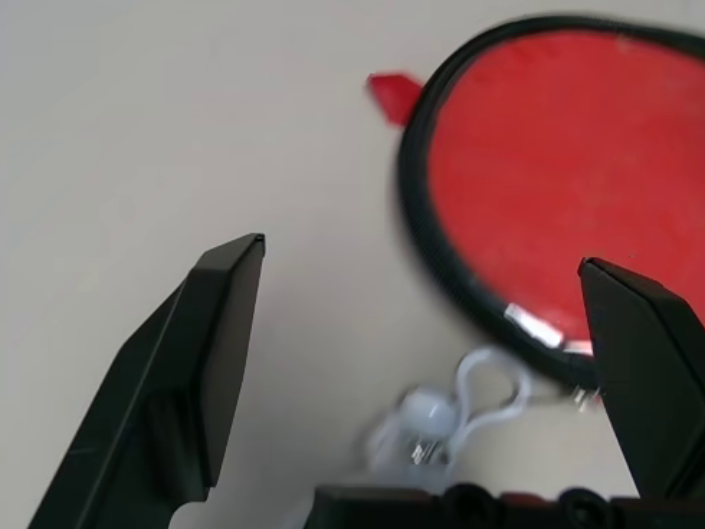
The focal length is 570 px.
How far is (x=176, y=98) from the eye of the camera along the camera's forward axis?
24.2 cm

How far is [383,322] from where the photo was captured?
7.96 inches

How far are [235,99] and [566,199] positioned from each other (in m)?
0.141

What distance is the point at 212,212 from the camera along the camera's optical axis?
0.218 metres

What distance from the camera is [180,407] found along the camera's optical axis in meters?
0.081

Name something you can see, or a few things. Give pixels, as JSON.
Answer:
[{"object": "white cord", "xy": [497, 391]}]

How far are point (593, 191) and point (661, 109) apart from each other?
0.053 m

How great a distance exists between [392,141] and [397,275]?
0.192 feet

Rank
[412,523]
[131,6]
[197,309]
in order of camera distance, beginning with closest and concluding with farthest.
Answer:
1. [412,523]
2. [197,309]
3. [131,6]

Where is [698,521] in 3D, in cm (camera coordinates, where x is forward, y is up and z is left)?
(6.1, -2.8, -3.7)

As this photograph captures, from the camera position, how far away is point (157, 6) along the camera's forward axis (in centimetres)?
26.4

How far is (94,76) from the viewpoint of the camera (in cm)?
24.8

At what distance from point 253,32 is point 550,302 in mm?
176

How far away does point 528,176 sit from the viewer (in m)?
0.215

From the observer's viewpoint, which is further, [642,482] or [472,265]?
[472,265]

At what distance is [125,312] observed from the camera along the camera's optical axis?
20.3cm

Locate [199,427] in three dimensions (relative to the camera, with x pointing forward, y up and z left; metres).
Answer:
(0.083, -0.023, 0.022)

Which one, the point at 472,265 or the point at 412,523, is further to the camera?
the point at 472,265
